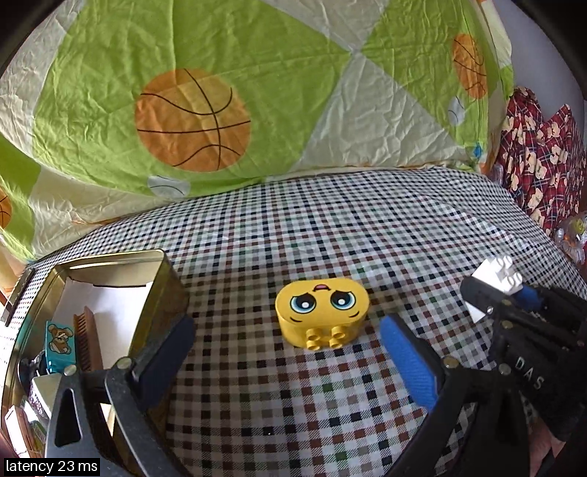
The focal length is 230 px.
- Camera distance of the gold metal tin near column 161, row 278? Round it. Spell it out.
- Fifteen centimetres.
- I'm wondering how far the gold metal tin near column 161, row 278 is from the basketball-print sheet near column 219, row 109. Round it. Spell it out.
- Twenty-two centimetres.
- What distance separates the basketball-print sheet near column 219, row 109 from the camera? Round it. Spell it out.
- Twenty-four centimetres.
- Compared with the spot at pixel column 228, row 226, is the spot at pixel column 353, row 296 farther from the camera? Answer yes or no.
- No.
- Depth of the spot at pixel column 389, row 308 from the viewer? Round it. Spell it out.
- Seventeen centimetres.
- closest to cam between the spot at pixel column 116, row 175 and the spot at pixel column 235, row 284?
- The spot at pixel column 235, row 284.
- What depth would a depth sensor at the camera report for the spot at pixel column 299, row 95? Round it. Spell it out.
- Twenty-five centimetres.
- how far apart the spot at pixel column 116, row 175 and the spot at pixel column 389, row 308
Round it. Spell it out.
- Thirty-nine centimetres.
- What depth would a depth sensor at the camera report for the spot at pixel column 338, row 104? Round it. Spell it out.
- Twenty-seven centimetres.
